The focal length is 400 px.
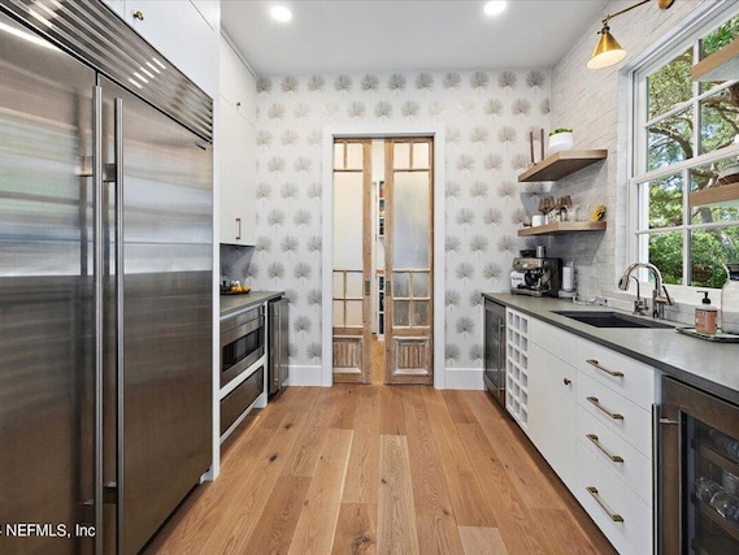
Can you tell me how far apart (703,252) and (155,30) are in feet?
8.87

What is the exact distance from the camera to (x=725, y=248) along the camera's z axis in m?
1.92

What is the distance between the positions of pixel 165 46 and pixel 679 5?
248 centimetres

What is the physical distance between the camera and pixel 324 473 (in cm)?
218

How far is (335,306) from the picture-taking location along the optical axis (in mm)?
3816

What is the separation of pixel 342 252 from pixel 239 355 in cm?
150

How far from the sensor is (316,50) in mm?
3273

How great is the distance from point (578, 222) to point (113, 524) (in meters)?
2.95

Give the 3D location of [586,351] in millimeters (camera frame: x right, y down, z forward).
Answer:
(940, 321, 1738)

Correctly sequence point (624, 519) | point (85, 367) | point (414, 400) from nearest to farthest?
point (85, 367) < point (624, 519) < point (414, 400)

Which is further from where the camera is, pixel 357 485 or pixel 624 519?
pixel 357 485

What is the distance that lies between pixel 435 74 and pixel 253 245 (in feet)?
7.44

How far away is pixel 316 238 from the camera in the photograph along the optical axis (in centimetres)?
370

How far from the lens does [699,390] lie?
1.11 metres

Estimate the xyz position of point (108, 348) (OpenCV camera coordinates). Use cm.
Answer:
(-81, 22, 125)

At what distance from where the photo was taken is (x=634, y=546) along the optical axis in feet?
4.50

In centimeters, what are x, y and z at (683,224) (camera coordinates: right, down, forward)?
(170, -29, 217)

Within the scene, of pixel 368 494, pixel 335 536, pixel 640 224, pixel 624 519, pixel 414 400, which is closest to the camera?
pixel 624 519

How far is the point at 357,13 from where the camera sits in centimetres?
280

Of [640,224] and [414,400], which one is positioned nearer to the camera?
[640,224]

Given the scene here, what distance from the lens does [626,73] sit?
8.47 ft

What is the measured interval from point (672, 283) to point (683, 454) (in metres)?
1.41
